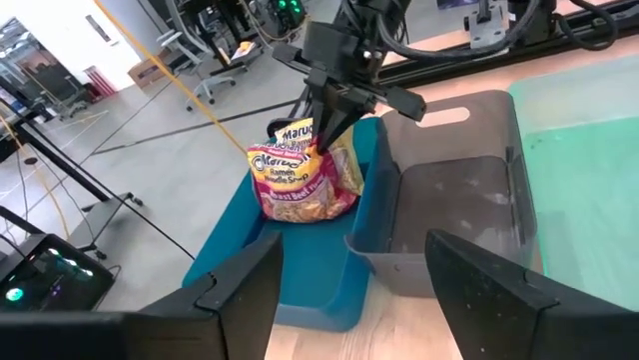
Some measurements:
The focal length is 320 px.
Would the blue bin at column 324, row 274 remain out ahead of the end effector after it moves 390 mm forward? (Y/N) N.
Relative to my fingertips, how far to the side is the blue bin at column 324, row 274, in millimetres? Answer in a sentence. The lateral move that lines the hand up with the blue bin at column 324, row 274 is 8 mm left.
